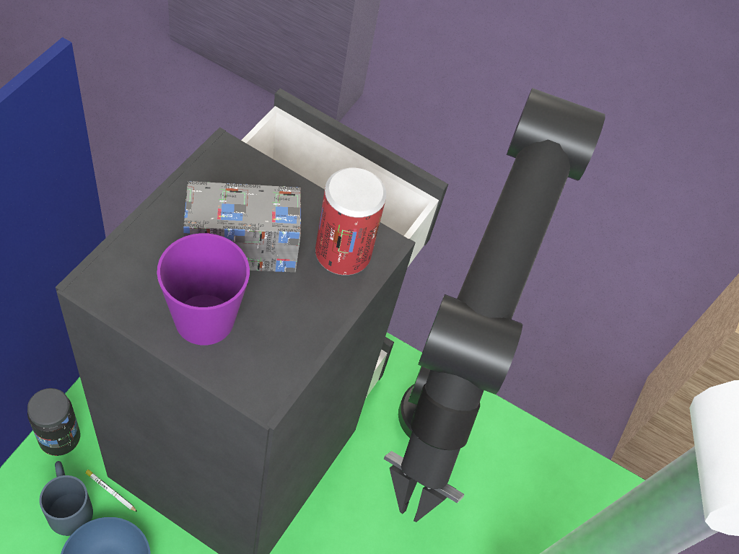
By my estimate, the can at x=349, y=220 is 0.97 m from the camera.
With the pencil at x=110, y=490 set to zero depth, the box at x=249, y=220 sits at -0.47 m.
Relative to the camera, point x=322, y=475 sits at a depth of 1.51 m.
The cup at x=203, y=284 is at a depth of 1.01 m.
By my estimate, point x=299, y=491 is 1.37 m from the camera.
